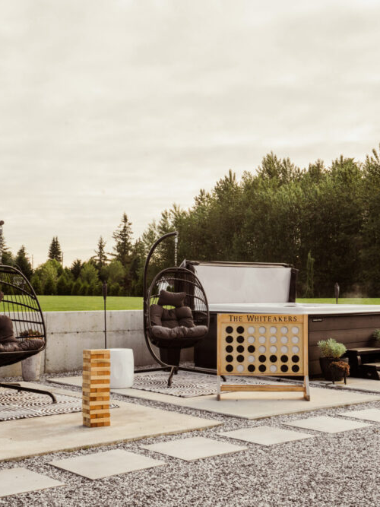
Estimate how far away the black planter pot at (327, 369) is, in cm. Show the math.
Opposite edges: (326, 357), (326, 380)
True size: about 28.0 cm
Size in the image = 380 - 357 = 23 px
Focal length: about 610 px
Distance = focal length * true size / size in the image = 610 * 28.0 / 23 = 742.6 cm
